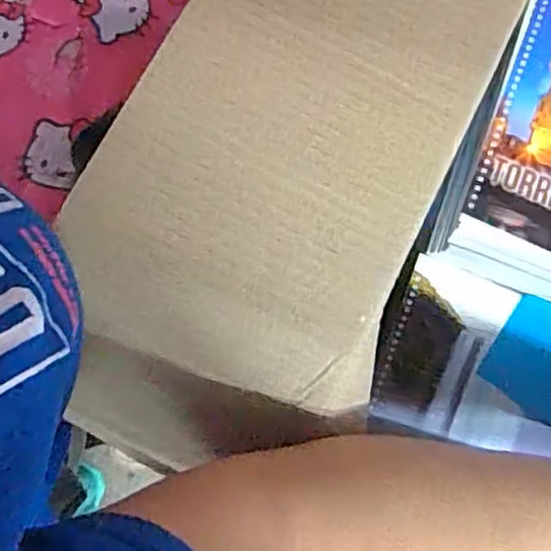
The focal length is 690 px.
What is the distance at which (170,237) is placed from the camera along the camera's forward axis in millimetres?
365

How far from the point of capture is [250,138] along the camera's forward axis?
37.1 centimetres

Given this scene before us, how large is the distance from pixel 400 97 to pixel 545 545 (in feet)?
0.79

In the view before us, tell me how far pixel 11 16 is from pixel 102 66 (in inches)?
4.32

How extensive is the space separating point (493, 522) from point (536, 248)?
6.69 inches

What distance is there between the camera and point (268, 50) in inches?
14.83

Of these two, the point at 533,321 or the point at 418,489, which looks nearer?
the point at 418,489

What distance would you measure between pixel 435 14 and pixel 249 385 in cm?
23.5

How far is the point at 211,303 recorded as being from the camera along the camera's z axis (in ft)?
1.21

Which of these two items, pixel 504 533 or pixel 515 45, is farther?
pixel 515 45

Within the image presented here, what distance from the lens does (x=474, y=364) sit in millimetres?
528

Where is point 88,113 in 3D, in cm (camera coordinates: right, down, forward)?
(-18.5, -16.3, 68.4)

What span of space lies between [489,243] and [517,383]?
0.13m

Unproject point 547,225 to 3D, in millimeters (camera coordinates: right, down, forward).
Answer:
(170, -32, 427)

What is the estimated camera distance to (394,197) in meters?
0.37

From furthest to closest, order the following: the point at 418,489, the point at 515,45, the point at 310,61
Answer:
the point at 515,45, the point at 310,61, the point at 418,489

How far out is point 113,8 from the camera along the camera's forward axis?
0.70 metres

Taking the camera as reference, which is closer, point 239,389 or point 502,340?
point 239,389

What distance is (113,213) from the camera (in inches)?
14.42

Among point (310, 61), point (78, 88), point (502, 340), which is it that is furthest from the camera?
point (78, 88)

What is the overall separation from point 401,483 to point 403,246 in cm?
11.7

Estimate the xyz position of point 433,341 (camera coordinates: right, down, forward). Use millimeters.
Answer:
(120, 48, 530)

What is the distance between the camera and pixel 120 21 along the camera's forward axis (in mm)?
694
